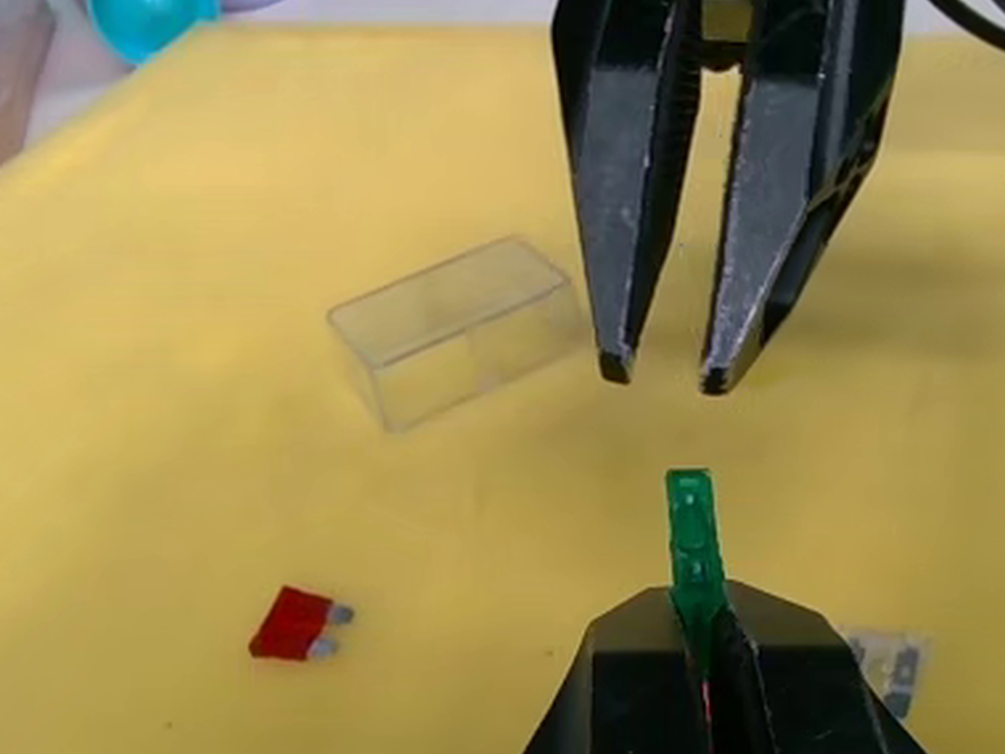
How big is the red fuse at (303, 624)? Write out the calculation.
True size ≈ 1.7 cm
Edges: (284, 660), (319, 597)
Size in pixels = √((319 − 284)² + (660 − 597)²) = 72 px
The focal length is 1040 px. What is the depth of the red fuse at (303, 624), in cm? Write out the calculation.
Distance from the camera = focal length × true size ÷ size in pixels = 1040 × 1.7 ÷ 72 = 24.6 cm
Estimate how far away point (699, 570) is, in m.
0.091
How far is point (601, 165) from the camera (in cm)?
10.3
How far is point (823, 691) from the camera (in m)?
0.073
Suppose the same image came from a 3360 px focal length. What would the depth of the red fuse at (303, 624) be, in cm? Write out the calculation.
Distance from the camera = focal length × true size ÷ size in pixels = 3360 × 1.7 ÷ 72 = 79.3 cm
